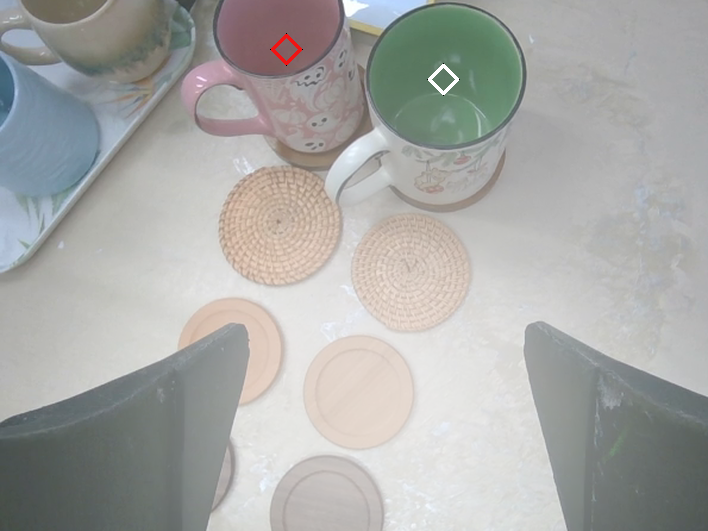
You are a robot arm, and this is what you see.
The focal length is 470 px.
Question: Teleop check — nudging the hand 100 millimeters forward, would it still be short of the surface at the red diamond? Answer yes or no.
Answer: yes

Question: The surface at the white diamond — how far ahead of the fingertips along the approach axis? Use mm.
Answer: 278 millimeters forward.

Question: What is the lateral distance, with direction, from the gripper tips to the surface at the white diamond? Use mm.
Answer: For the surface at the white diamond: 45 millimeters right.

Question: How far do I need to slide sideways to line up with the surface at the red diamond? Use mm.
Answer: Close to 74 millimeters left.

